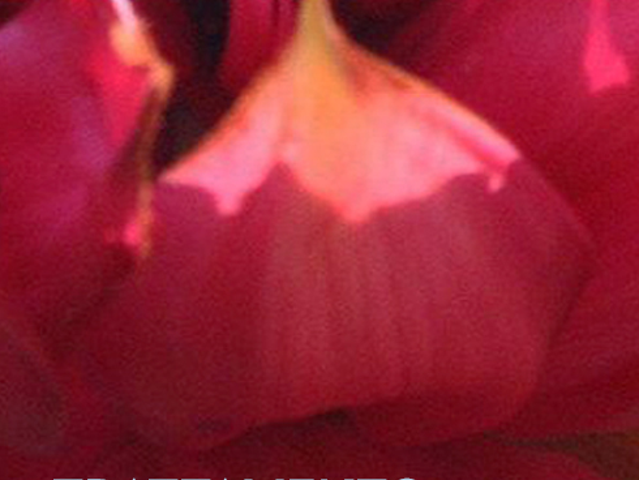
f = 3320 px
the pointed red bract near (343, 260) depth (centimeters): 20.8
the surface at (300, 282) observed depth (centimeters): 20.9
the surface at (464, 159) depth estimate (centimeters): 20.4
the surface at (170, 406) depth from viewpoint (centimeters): 22.0
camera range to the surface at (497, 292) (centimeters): 21.2
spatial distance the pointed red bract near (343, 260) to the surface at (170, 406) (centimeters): 2.0
